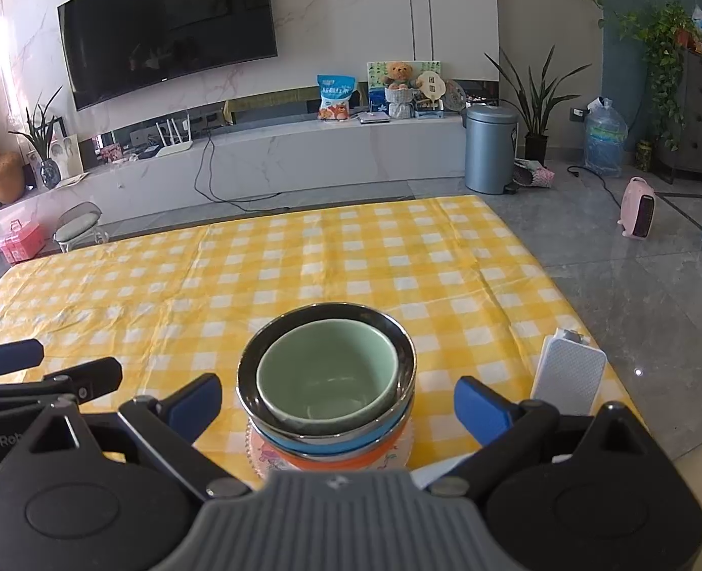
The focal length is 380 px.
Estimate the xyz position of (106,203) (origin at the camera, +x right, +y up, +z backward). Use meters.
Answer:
(-1.395, 0.473, -1.814)

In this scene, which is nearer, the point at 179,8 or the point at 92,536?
the point at 92,536

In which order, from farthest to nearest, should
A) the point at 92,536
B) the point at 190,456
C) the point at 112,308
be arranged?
the point at 112,308 → the point at 190,456 → the point at 92,536

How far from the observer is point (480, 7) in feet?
5.147

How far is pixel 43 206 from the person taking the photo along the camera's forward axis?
1748mm

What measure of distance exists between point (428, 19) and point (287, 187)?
1201mm

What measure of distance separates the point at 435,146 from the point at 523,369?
1655 millimetres

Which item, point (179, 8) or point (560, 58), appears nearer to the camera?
point (179, 8)

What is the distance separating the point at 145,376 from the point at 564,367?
0.466 m

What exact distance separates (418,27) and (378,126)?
2.095 feet

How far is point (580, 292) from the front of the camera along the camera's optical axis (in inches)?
43.07

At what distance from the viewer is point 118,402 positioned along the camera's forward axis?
371mm

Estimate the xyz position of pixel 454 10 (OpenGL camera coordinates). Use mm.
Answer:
(566, 1472, -1584)

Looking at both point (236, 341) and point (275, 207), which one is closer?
point (236, 341)

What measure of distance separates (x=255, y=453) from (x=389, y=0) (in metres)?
2.069

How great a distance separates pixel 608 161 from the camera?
1875 millimetres

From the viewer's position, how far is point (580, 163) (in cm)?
205.2

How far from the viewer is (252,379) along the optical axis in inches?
10.15

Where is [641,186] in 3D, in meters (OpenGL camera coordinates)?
(1.248, 0.424, -1.232)

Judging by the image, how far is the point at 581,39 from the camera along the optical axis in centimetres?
163.6

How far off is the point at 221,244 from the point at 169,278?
12.0cm

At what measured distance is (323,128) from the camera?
1.744m

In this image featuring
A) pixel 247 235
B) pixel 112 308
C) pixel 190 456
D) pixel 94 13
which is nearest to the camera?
pixel 190 456
